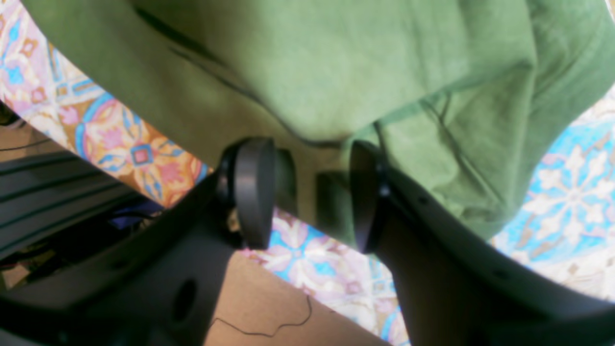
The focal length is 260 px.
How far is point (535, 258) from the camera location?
17.5 cm

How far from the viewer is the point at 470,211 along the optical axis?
14.4 centimetres

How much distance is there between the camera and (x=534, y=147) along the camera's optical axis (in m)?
0.137

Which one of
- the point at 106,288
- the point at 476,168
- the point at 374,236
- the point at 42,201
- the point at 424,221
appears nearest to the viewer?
the point at 106,288

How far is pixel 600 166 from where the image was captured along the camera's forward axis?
16.1 cm

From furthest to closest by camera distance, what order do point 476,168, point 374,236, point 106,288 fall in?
point 476,168 > point 374,236 > point 106,288

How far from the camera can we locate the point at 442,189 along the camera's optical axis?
14.1 centimetres

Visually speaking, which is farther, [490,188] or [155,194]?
[155,194]

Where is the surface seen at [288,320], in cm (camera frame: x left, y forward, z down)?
(7.4, 103.4, 57.9)

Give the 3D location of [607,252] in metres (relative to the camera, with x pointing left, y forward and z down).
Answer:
(-0.200, 0.172, 0.053)

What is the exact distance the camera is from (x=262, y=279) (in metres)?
1.005

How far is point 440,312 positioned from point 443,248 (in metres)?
0.017

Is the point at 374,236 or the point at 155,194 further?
the point at 155,194

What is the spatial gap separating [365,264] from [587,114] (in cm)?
16.4

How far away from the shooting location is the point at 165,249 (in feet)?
0.201

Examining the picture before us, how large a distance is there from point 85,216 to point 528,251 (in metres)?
0.417

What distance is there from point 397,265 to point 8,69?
0.258m

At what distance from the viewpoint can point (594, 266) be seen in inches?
6.87

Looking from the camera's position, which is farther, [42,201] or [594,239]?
[42,201]

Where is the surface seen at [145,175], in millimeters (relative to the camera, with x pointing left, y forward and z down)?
(109, 176, 1)

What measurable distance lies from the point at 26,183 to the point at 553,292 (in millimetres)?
357

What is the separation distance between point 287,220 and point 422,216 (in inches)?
4.66

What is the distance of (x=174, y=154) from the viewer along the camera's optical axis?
6.80 inches
